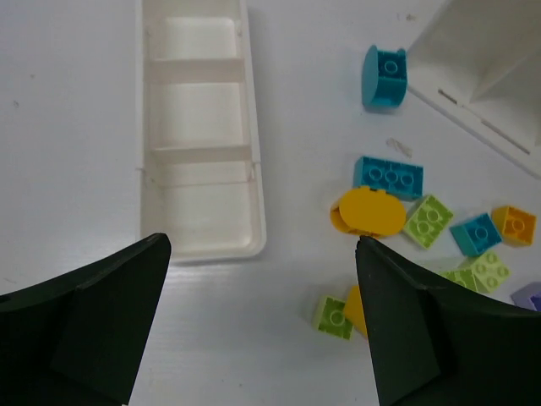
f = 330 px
width of the small lime brick at column 331, row 321 in scene ... 3.2 cm
the orange lego at column 516, row 223 or the small lime brick at column 331, row 321 farther away ... the orange lego
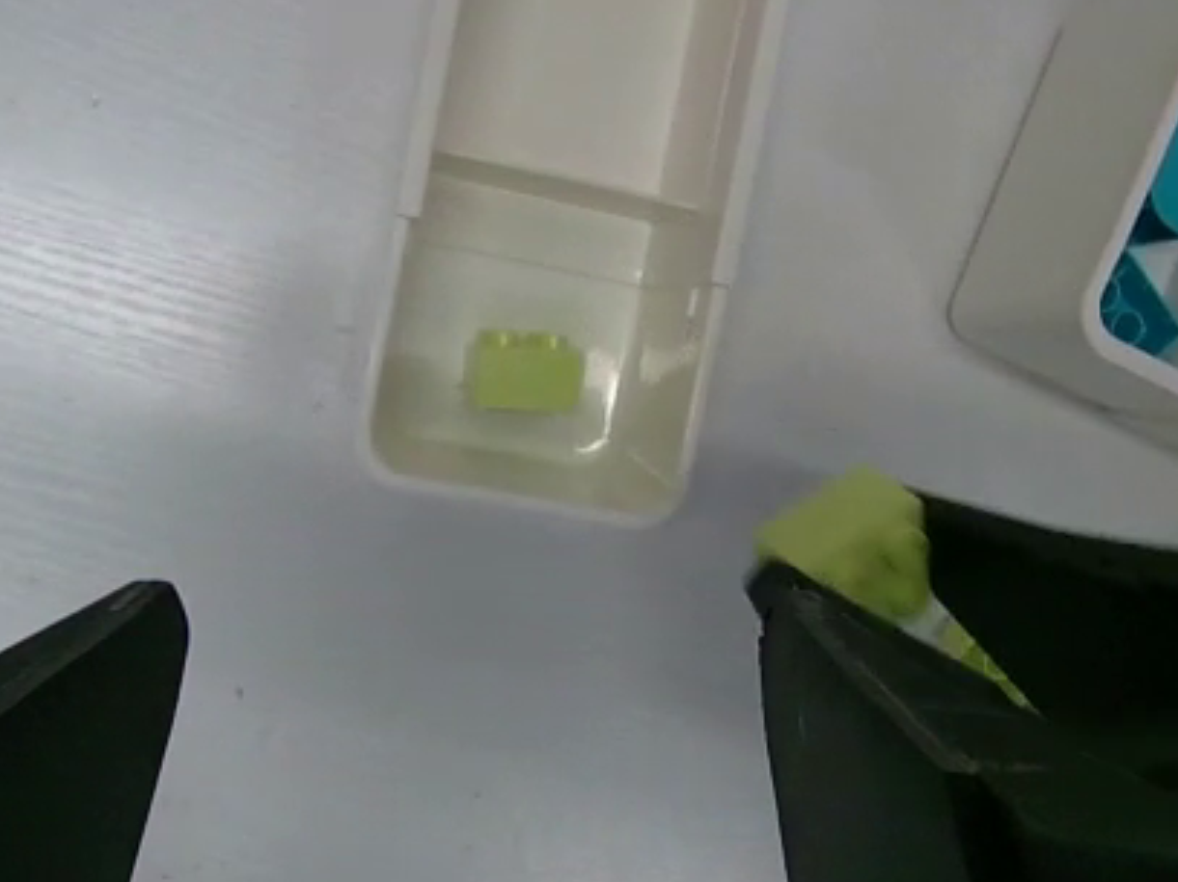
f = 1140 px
width of the lime green two-stud plastic brick at column 519, row 371 in scene ... 2.4 cm
